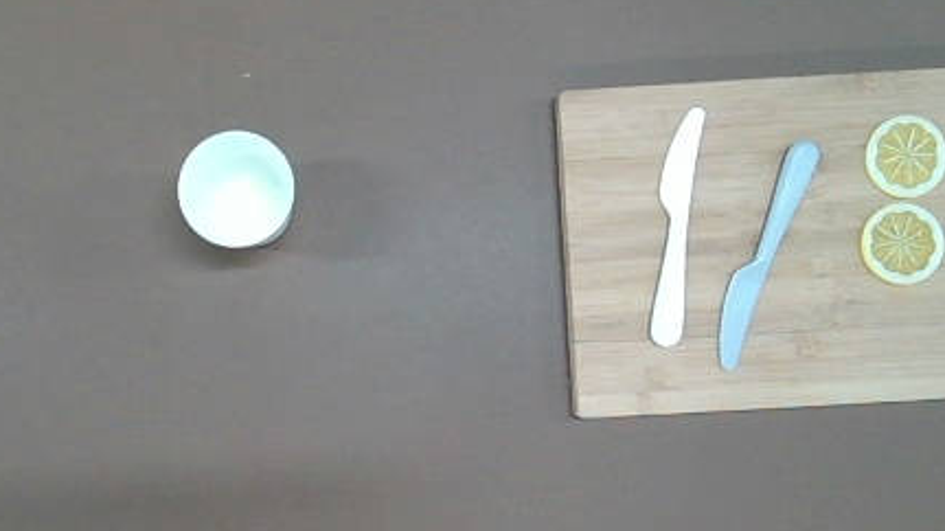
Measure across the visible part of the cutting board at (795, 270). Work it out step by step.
Physical size ≈ 23.8 cm
Edges: (785, 77), (803, 404)
Size in pixels = √((803 − 785)² + (404 − 77)²) = 327 px
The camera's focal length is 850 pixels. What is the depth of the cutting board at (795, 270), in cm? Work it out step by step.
Distance = focal length × physical size ÷ size in pixels = 850 × 23.8 ÷ 327 = 61.9 cm
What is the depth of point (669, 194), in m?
0.61
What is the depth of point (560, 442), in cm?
62.9
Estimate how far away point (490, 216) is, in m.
0.63
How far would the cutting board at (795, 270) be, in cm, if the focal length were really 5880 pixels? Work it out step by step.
Distance = focal length × physical size ÷ size in pixels = 5880 × 23.8 ÷ 327 = 428.0 cm
